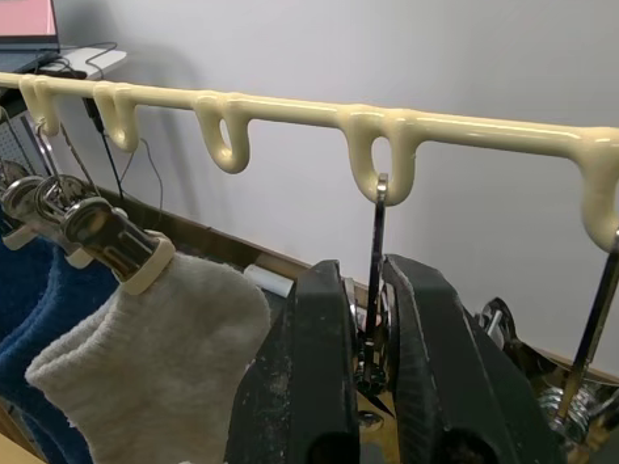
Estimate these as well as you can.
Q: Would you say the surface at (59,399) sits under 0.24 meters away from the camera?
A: yep
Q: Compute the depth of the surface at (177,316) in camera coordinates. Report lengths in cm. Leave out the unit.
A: 16.1
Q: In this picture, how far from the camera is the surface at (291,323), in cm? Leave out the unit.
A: 7.6
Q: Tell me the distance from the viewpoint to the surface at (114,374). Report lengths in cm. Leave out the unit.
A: 15.6
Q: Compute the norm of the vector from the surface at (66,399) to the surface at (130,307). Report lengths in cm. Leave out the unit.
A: 3.3
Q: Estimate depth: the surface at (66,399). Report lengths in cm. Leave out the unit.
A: 15.2
